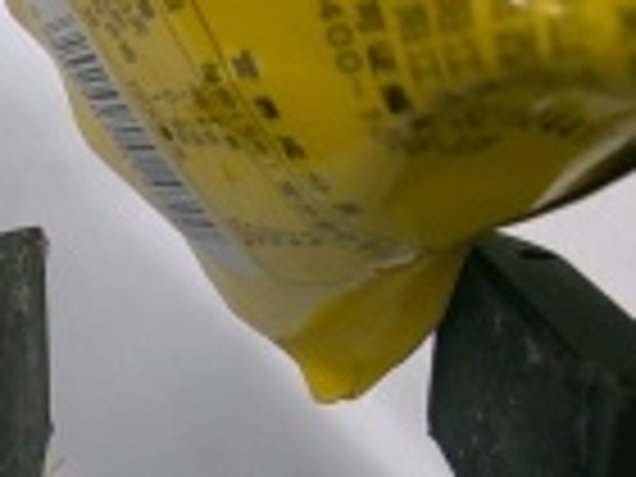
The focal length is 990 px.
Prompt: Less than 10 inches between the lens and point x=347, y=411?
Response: Yes

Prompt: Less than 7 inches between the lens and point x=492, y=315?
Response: Yes

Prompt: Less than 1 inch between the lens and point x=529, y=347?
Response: No

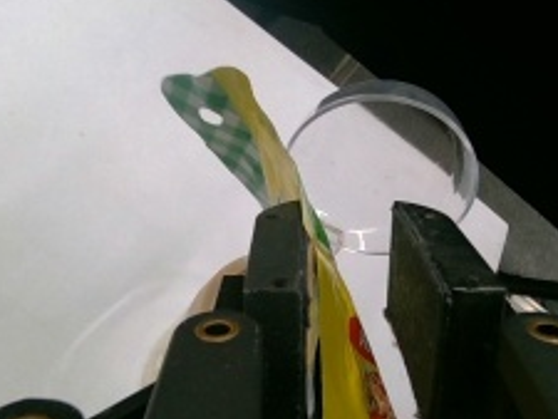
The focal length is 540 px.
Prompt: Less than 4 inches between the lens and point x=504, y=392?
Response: Yes

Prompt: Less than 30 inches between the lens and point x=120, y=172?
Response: Yes

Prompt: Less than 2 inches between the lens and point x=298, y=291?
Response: No

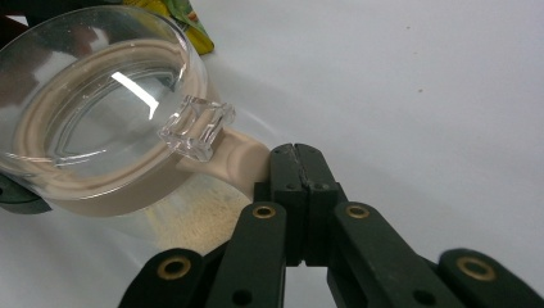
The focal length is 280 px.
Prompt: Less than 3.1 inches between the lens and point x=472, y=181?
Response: No

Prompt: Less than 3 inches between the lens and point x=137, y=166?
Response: No

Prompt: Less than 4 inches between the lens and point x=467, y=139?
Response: No

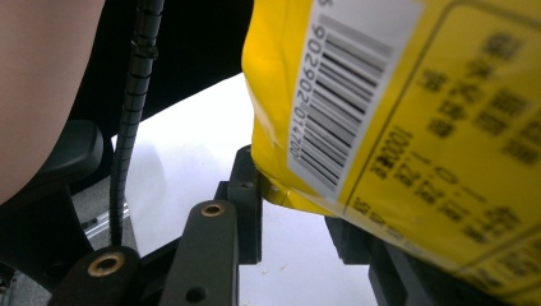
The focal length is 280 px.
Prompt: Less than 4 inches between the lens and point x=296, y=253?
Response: No

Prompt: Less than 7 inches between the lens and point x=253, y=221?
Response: Yes

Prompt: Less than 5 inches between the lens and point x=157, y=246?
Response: No

